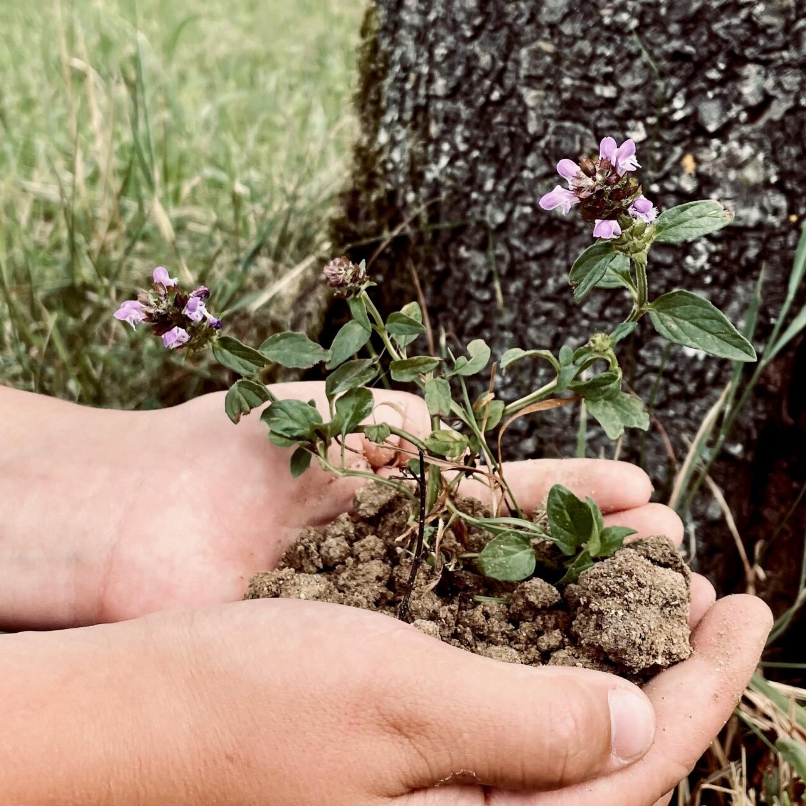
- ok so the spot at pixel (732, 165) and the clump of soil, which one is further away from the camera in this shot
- The spot at pixel (732, 165).
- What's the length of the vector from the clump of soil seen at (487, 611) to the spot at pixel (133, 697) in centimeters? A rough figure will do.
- Approximately 9 centimetres.
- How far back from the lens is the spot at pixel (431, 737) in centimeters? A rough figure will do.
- Approximately 35 centimetres.
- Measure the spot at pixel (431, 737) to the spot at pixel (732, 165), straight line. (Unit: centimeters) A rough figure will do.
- Approximately 21 centimetres.
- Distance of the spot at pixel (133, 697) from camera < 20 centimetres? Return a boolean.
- False
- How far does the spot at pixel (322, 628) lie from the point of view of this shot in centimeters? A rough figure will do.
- Approximately 36 centimetres.
